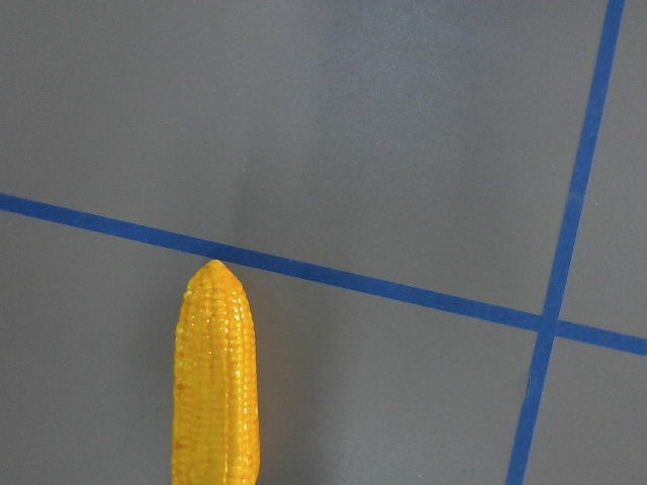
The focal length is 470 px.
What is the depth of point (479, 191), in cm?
28.0
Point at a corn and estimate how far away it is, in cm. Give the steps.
Position in the image: (216, 447)
Edges: (175, 372), (256, 372)
Span in the image = 256 - 175 = 81 px
Real span: about 4.3 cm
Distance from the camera = focal length * real span / span in the image = 470 * 4.3 / 81 = 25.0 cm
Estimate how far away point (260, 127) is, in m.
0.28
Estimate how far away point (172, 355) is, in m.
0.28
